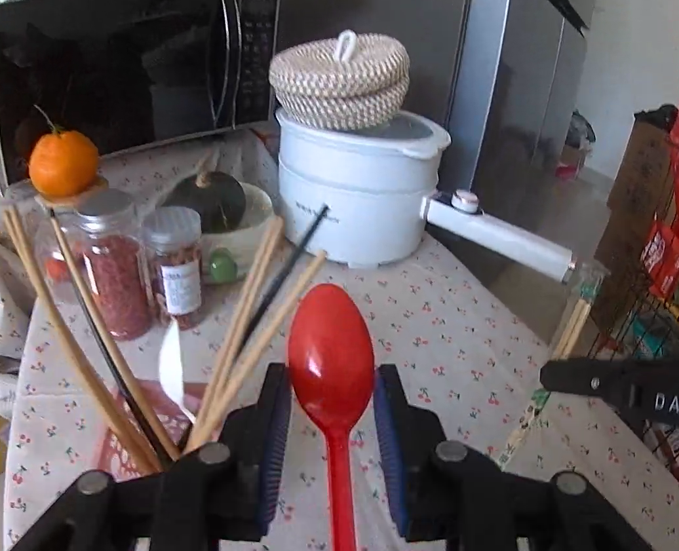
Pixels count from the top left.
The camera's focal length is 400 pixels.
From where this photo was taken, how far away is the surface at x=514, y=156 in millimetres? 774 millimetres
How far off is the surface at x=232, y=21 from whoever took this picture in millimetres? 501 millimetres
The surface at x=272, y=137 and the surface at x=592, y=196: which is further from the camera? the surface at x=592, y=196
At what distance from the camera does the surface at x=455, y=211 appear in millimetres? 486 millimetres
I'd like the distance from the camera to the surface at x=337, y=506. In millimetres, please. 109 millimetres
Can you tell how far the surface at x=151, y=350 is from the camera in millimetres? 373 millimetres
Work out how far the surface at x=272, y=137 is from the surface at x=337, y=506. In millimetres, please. 768 millimetres
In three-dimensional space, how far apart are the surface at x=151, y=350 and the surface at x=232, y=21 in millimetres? 475 millimetres
